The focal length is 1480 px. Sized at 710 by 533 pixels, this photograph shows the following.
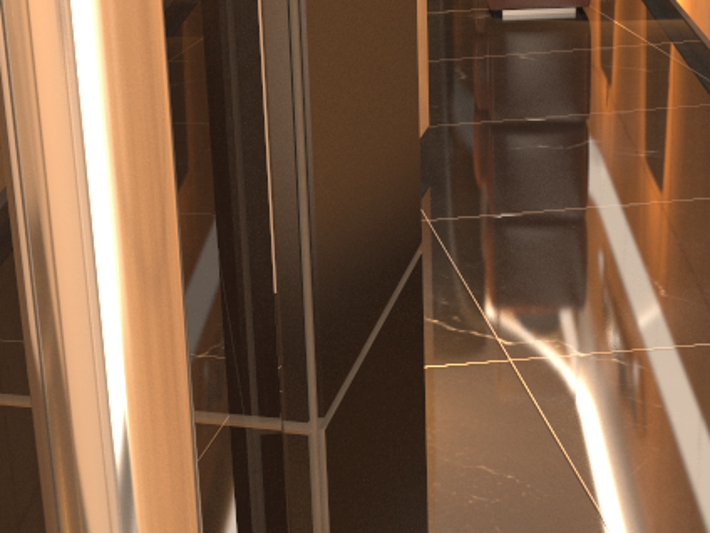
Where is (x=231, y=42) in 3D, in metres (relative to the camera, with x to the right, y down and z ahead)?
(-0.07, -0.13, 0.86)

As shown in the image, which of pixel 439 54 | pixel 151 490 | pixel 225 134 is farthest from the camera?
pixel 439 54

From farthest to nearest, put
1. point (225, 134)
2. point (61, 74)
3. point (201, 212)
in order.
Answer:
point (225, 134)
point (201, 212)
point (61, 74)

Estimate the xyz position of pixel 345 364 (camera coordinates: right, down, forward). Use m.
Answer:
(-0.01, 0.08, 1.18)

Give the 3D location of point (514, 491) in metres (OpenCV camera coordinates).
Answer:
(0.30, 0.43, 2.90)

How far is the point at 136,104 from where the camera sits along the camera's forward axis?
20 cm

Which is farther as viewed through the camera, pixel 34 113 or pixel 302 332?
pixel 302 332

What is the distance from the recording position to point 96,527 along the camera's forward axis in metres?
0.22

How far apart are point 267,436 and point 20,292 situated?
31.5 inches

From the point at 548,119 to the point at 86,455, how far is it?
205 inches

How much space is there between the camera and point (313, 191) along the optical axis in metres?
1.06

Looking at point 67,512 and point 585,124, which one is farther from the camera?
point 585,124

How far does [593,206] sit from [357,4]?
11.0 ft

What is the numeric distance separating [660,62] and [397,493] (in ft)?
16.1

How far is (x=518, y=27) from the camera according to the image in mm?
6832

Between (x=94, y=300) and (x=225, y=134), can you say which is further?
(x=225, y=134)

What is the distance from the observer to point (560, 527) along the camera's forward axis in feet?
9.11

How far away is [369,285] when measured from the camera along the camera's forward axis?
1.25m

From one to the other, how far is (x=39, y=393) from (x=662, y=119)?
206 inches

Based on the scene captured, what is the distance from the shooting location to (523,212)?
14.5ft

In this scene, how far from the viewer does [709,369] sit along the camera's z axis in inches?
133

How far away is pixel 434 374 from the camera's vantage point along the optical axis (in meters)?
3.40

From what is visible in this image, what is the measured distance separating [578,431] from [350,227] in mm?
2034
